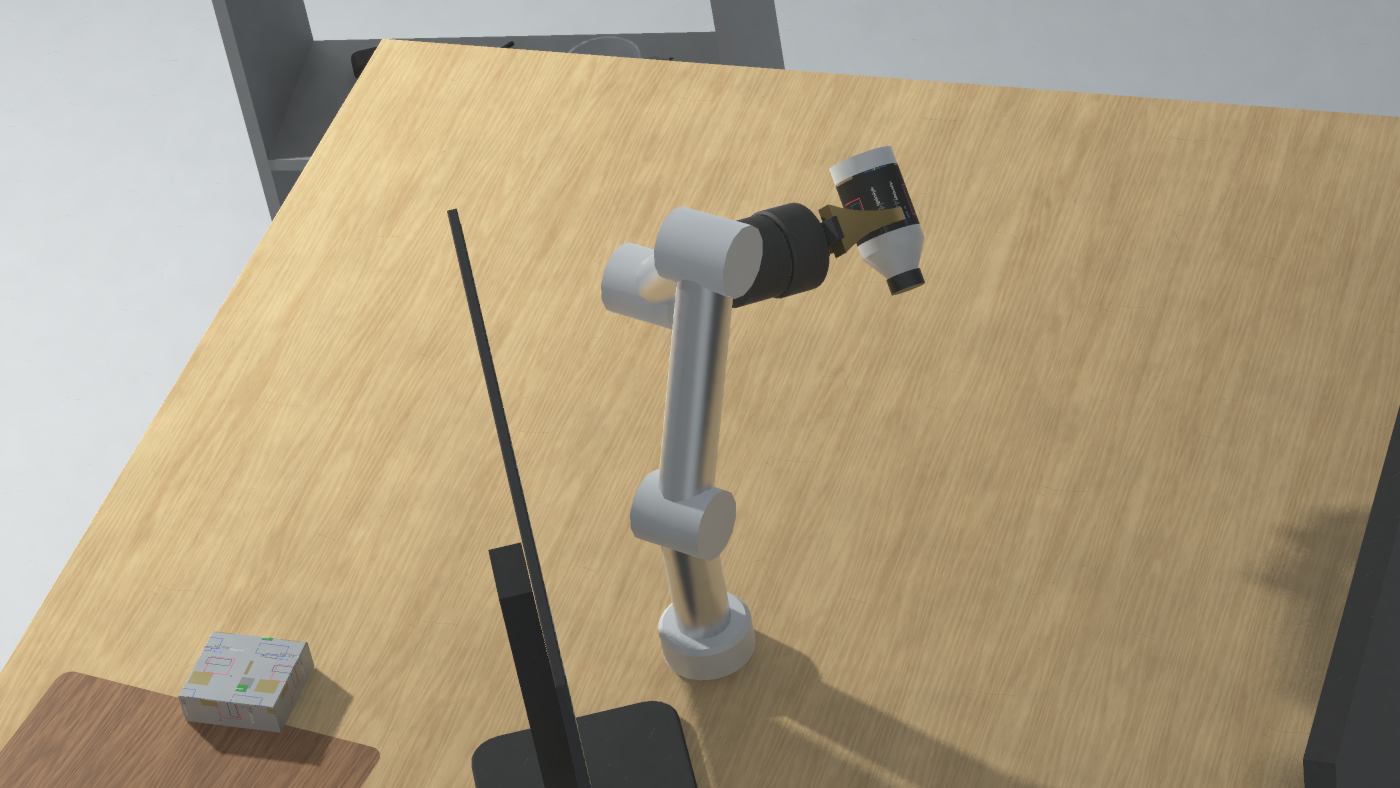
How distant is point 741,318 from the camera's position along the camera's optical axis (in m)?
3.520

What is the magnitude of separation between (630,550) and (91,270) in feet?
6.527

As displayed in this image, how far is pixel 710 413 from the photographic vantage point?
3062 mm

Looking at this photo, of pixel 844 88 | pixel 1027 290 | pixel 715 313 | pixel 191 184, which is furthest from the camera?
pixel 191 184

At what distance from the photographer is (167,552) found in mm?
3392

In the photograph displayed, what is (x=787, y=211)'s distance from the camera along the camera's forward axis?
10.512 feet

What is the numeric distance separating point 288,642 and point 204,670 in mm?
72

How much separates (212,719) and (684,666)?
0.391 meters

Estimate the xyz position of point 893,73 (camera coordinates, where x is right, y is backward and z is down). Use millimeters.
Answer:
(256, -5212, -424)

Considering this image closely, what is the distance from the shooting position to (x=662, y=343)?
3.509 meters

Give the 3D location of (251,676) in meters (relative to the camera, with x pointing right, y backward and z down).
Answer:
(-0.366, -3.218, 0.231)

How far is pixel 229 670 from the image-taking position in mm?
3227

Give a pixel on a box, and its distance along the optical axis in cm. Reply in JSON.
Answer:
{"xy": [246, 681], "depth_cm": 321.4}

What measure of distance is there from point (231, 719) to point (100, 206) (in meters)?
2.132

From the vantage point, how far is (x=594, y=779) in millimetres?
3103

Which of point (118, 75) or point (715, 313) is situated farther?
point (118, 75)

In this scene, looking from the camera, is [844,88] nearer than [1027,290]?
No

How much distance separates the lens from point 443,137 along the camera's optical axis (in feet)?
12.425
